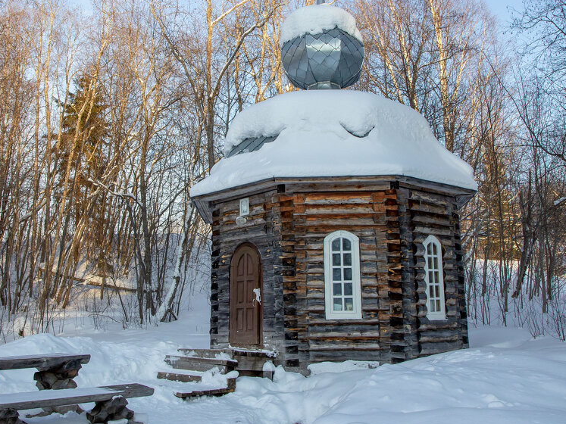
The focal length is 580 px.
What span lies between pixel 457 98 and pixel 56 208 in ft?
49.2

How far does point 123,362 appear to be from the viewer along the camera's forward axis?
34.6 feet

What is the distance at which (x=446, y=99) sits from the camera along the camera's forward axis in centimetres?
1875

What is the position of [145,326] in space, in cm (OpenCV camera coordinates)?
(-431, 357, 1797)

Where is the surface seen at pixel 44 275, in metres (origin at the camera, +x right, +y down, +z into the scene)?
(-8.15, 2.16, 19.35)

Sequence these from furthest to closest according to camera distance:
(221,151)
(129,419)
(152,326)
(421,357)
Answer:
1. (221,151)
2. (152,326)
3. (421,357)
4. (129,419)

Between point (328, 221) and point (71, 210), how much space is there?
641 inches

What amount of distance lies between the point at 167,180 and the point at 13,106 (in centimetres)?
764

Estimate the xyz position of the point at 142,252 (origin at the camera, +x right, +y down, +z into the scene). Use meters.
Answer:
(-6.64, 1.90, 26.95)

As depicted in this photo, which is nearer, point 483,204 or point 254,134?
point 254,134

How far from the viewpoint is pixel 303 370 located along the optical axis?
970 centimetres

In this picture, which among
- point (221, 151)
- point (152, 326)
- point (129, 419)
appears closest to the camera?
point (129, 419)

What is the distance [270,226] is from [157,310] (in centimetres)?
1064

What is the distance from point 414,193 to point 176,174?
16.5 metres

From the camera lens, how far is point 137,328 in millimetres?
17518

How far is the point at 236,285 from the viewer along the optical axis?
1091cm

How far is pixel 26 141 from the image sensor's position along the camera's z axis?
20.9 meters

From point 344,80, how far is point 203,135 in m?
12.1

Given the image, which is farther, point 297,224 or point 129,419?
point 297,224

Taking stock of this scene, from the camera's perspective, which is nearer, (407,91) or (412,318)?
(412,318)

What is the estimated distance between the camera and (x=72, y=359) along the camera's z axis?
727cm

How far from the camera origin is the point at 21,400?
565 cm

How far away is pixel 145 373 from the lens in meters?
10.3
